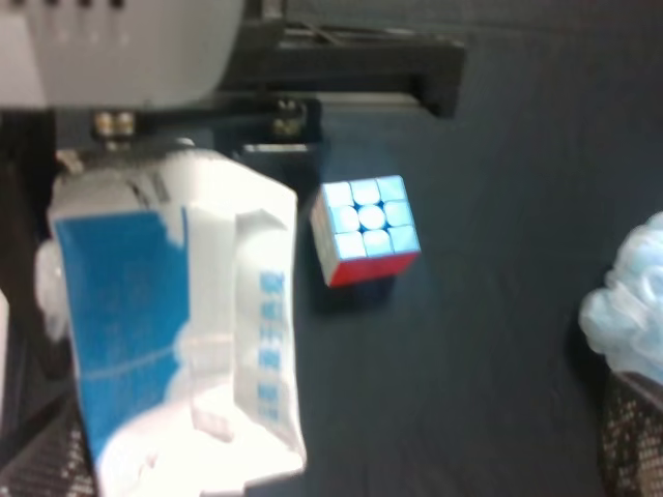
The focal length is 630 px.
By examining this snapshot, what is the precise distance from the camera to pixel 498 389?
18.42 inches

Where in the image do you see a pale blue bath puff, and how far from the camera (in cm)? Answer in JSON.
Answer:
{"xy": [628, 300], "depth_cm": 43.0}

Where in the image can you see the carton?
[176, 331]

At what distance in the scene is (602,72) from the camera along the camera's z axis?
23.09 inches

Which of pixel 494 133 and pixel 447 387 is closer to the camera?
pixel 447 387

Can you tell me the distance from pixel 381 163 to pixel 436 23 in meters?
0.152

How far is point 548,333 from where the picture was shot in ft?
1.614

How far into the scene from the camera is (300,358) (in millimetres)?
442

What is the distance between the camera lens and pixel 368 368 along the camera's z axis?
0.451 meters

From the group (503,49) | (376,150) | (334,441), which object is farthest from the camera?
(503,49)

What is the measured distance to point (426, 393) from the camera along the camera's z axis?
45.4 centimetres

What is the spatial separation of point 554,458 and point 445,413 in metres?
0.087

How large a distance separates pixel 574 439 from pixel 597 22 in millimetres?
389

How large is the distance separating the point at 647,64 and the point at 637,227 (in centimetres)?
17.3

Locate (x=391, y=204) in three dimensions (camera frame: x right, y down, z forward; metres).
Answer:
(0.038, -0.030, 0.420)

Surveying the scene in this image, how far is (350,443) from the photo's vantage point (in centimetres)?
43.1

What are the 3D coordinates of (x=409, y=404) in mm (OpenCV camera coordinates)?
(54, 110, 449)

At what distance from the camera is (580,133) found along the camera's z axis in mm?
559

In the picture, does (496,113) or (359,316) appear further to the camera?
(496,113)
